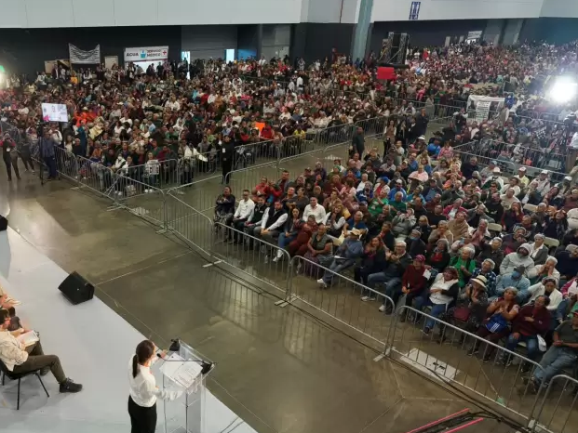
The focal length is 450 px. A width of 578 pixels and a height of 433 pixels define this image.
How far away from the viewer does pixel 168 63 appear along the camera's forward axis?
81.9ft

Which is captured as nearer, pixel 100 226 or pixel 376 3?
pixel 100 226

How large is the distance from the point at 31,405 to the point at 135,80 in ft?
60.5

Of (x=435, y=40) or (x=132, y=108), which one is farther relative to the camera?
(x=435, y=40)

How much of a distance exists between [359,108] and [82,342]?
1363 centimetres

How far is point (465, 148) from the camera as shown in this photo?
13726mm

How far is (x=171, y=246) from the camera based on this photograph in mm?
9574

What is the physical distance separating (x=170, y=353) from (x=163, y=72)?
21.4 metres

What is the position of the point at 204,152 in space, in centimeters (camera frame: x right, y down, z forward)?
(-247, -191, 1338)

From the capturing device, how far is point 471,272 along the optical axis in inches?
284

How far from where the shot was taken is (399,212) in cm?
905

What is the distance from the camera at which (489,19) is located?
121 feet

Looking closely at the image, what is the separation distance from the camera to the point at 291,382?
6245 mm

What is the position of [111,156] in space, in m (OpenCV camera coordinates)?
(-4.58, -1.60, 11.99)

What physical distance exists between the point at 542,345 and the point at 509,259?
4.94 ft

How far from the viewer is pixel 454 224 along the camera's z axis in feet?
27.1

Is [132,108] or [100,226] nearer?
[100,226]

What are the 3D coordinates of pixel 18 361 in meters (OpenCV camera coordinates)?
(-2.76, 1.47, 5.01)

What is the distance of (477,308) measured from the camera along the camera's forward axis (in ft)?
21.8

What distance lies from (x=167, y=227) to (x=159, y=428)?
5540 mm

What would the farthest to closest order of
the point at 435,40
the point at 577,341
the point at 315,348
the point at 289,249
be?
the point at 435,40 > the point at 289,249 > the point at 315,348 > the point at 577,341

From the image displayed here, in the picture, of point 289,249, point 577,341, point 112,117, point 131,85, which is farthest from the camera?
point 131,85

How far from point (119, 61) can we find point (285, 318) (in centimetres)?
2084
